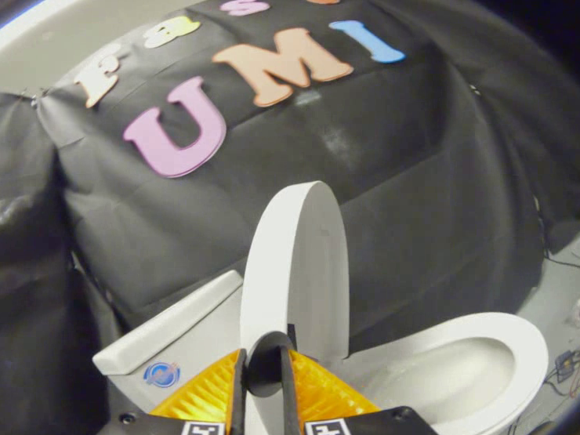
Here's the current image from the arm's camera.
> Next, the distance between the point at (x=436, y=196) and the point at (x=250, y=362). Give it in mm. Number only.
732
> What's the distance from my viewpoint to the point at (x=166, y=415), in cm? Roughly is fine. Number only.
6
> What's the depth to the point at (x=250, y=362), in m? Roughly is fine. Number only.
0.11
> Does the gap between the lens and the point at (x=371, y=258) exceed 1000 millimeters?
Nope
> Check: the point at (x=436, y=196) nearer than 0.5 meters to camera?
Nope
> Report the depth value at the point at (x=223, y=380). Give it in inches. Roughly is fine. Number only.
4
